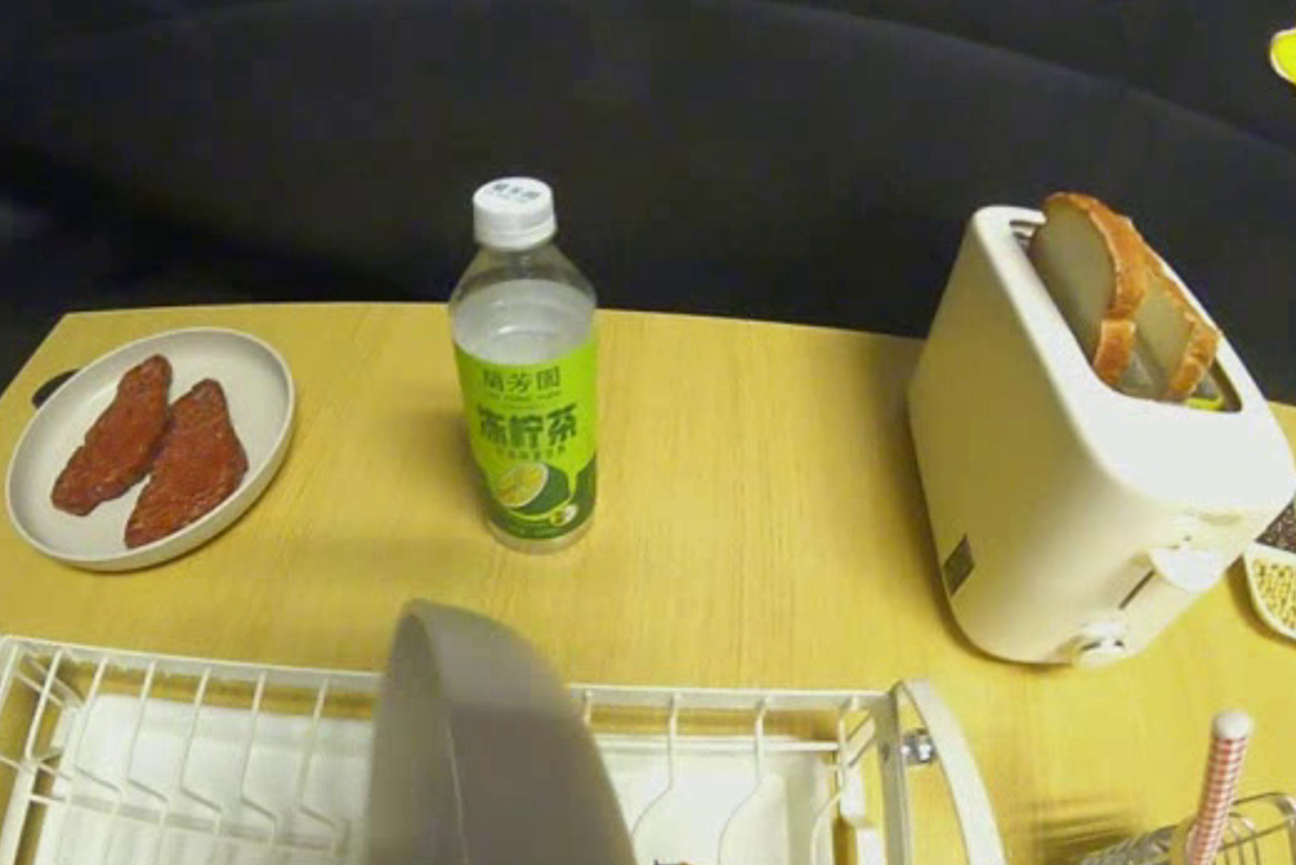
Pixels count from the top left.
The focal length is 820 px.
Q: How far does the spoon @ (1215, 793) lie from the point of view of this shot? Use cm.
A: Around 20.9 cm
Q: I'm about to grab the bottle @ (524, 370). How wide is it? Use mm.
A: Around 56 mm
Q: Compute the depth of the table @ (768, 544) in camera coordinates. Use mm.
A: Around 430 mm
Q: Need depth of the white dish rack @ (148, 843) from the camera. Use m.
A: Around 0.317 m
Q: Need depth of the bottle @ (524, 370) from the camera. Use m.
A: Around 0.313 m
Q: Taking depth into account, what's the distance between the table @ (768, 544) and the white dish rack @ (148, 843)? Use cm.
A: Around 35.9 cm
